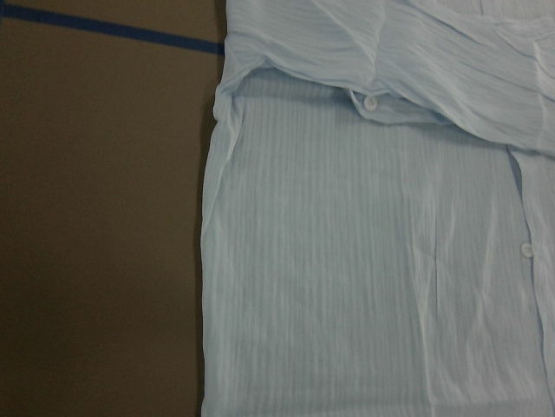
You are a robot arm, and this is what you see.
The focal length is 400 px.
1. which is nearer, the point at x=434, y=331 or the point at x=107, y=299
The point at x=107, y=299.
2. The point at x=380, y=254 or the point at x=213, y=331: which one is nearer the camera?
The point at x=213, y=331.
3. Which has the larger distance to the camera, the point at x=253, y=145 or the point at x=478, y=206?
The point at x=478, y=206.
4. Find the distance between the point at x=131, y=166 and the camera. Use centimetres.
24.3 centimetres.
5. If you stretched a string from the point at x=253, y=145 straight to the point at x=478, y=206, how long would it be? Use centimetres.
19.4 centimetres.
